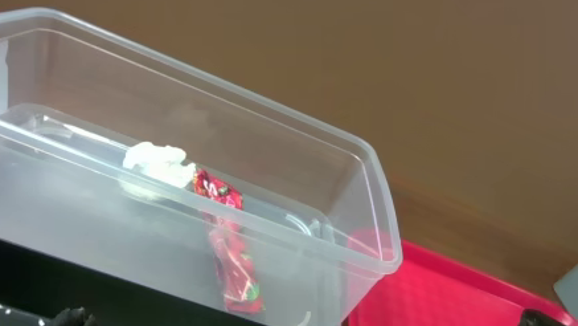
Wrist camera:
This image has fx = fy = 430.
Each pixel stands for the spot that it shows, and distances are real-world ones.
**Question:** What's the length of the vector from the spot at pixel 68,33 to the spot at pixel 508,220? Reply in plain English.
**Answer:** Straight-line distance, the spot at pixel 68,33 to the spot at pixel 508,220: 0.637 metres.

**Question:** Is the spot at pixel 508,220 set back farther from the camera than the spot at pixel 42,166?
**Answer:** yes

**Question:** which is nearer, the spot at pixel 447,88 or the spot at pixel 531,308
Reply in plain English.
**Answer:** Of the two, the spot at pixel 447,88 and the spot at pixel 531,308, the one nearest the camera is the spot at pixel 531,308.

